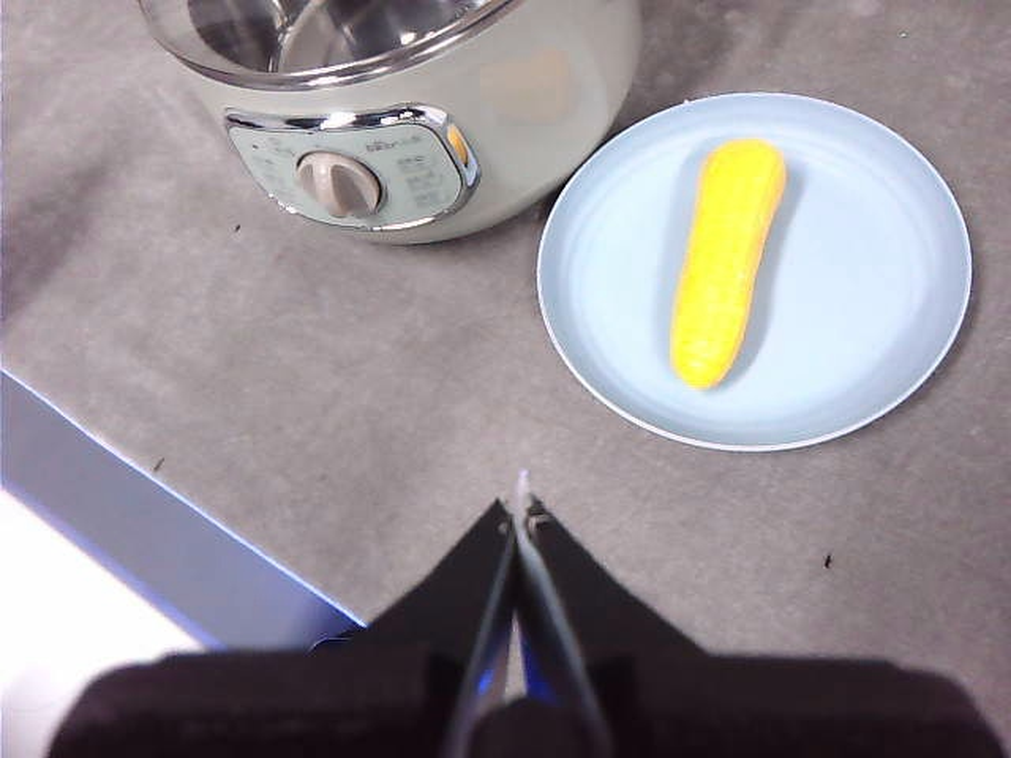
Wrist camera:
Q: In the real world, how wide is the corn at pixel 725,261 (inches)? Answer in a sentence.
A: The real width of the corn at pixel 725,261 is roughly 1.4 in.
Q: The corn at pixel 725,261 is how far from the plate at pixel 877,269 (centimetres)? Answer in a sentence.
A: Going straight from the plate at pixel 877,269 to the corn at pixel 725,261 covers 8.2 cm.
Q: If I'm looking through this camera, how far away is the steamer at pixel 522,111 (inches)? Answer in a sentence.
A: The camera sees the steamer at pixel 522,111 at a depth of 13.3 in.
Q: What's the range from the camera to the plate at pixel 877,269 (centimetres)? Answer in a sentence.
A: Along the camera's viewing axis, the plate at pixel 877,269 is 35.3 cm out.
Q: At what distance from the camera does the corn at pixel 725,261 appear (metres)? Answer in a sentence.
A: The corn at pixel 725,261 appears at a camera distance of 0.333 m.
